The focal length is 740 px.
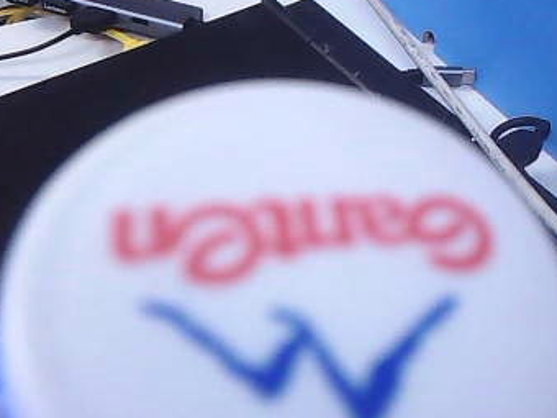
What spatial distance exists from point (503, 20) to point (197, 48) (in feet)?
0.476

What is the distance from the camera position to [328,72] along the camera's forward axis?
0.337 m

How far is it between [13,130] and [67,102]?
25 mm

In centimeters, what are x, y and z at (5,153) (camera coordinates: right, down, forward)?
(-10.7, -2.2, 30.0)

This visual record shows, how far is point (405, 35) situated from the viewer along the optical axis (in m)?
0.390

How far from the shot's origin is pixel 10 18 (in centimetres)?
42.7

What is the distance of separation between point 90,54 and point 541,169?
0.751ft

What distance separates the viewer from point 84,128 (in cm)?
31.0

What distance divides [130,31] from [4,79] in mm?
65

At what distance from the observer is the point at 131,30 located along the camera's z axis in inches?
15.12

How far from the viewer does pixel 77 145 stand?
303mm

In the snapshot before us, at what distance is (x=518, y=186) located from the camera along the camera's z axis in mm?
293

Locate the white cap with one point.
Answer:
(292, 333)

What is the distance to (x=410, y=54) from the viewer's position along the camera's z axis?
376 mm

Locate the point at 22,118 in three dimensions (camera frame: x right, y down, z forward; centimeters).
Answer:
(-10.5, -3.7, 31.3)
